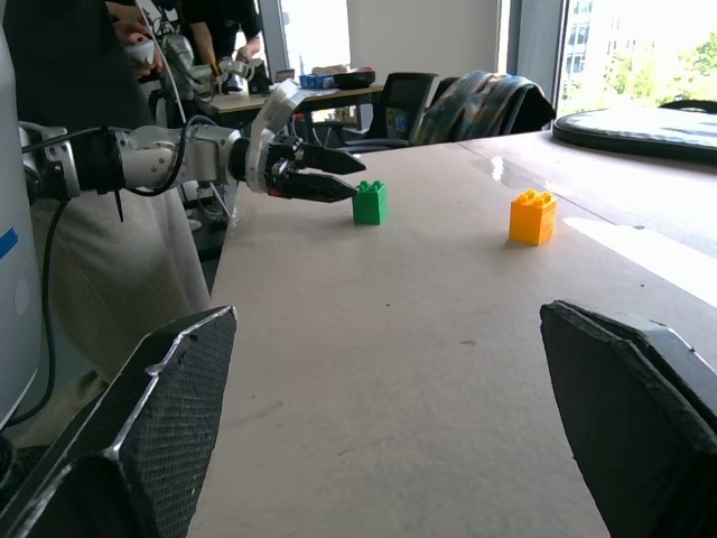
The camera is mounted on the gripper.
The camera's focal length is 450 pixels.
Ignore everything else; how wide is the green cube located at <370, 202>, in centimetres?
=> around 3.7 centimetres
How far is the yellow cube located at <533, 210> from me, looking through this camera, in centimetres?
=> around 39.6 centimetres
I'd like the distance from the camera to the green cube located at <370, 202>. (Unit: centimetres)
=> around 47.8 centimetres
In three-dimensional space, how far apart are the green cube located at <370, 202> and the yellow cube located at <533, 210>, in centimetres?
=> around 16.6 centimetres
